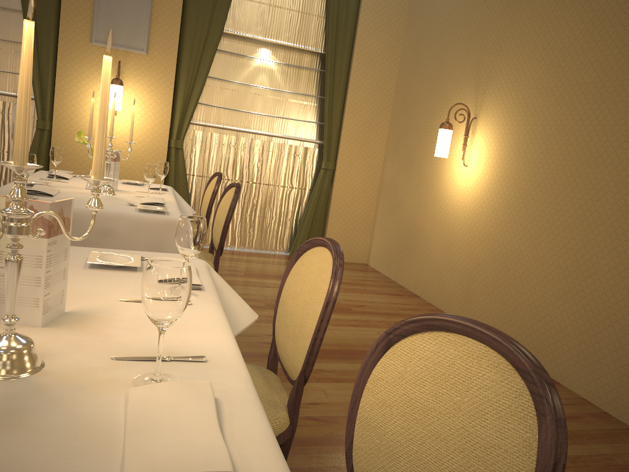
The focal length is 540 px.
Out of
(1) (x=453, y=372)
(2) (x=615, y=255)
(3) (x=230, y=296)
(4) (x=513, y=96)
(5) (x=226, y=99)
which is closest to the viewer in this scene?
(1) (x=453, y=372)

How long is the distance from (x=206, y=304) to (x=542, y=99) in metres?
3.24

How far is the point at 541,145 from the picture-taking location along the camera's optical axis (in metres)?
3.83

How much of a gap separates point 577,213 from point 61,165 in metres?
4.58

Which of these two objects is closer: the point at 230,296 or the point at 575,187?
the point at 230,296

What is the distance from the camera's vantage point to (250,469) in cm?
78

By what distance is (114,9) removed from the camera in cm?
519

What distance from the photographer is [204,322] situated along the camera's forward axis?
4.47 ft

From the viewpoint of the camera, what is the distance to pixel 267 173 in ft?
20.1

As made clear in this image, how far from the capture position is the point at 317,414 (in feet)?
8.45

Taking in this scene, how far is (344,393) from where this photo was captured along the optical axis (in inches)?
112

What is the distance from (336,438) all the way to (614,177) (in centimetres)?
224

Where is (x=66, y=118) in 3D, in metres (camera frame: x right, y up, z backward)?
(-2.40, 1.14, -5.26)

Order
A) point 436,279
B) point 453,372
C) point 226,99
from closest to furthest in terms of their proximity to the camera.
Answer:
point 453,372 < point 436,279 < point 226,99

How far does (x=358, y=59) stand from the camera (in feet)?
19.7

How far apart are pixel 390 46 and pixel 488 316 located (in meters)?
3.34

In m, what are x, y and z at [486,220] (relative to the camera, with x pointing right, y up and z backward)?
(1.37, 0.13, -4.35)

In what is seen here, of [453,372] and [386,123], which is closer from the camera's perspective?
[453,372]

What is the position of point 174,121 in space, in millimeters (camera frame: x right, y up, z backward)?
(-1439, 1168, -5584)

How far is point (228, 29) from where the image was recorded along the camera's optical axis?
5.66 meters

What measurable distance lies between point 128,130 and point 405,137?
9.39 ft

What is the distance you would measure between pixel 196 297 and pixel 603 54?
3.08 metres
